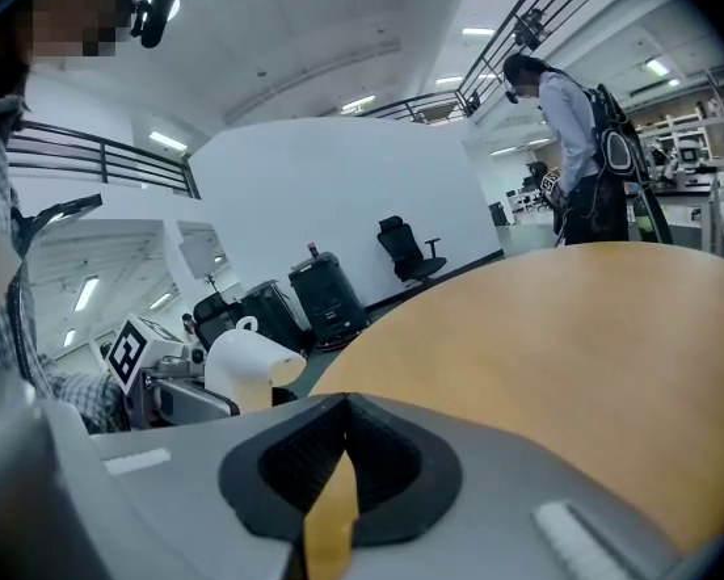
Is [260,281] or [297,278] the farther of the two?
[260,281]

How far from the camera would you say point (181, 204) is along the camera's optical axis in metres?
2.02

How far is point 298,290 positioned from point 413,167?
88.96 inches

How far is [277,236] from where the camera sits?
2555mm

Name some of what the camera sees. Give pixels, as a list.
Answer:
- person (581,139)

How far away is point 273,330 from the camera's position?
2160mm

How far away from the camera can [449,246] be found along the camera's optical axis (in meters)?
2.71

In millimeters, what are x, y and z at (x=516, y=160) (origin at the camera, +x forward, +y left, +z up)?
(3787, -3843, 3225)

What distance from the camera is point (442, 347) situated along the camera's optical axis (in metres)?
0.36

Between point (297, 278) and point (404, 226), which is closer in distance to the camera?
point (297, 278)

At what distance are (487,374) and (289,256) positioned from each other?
8.861 feet

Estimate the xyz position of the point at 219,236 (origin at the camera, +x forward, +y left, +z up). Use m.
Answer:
(2.517, 2.109, 0.816)

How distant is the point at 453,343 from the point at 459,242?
277.4 cm

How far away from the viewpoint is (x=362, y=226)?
259.9 cm

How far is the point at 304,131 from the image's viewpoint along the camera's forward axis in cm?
231.9

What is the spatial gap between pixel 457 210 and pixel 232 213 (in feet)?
10.59

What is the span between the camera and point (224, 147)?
2.27 meters
